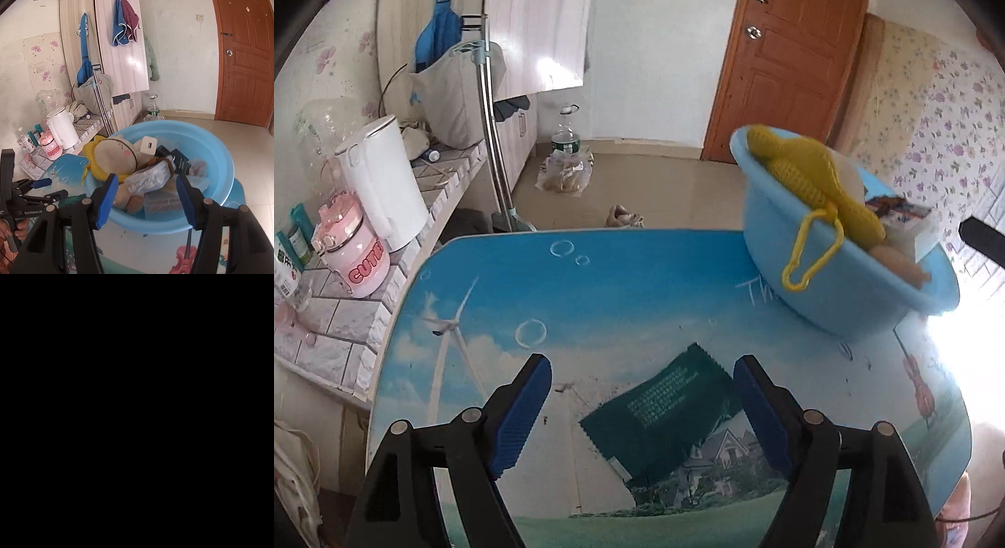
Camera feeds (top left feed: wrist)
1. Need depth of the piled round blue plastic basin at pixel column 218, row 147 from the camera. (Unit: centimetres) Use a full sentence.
The piled round blue plastic basin at pixel column 218, row 147 has a depth from the camera of 20.8 cm.
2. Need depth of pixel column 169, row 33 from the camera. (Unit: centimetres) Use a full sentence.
The image puts pixel column 169, row 33 at a depth of 107.5 cm.
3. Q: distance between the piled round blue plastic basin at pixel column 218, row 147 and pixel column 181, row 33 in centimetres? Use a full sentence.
A string stretched from the piled round blue plastic basin at pixel column 218, row 147 to pixel column 181, row 33 would measure 146.5 cm.
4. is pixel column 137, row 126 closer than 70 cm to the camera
yes
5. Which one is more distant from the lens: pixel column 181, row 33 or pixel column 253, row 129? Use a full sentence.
Between pixel column 181, row 33 and pixel column 253, row 129, the object deeper in the scene is pixel column 253, row 129.
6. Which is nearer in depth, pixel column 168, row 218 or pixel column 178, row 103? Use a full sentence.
Comparing pixel column 168, row 218 and pixel column 178, row 103, the smaller distance from the camera belongs to pixel column 168, row 218.
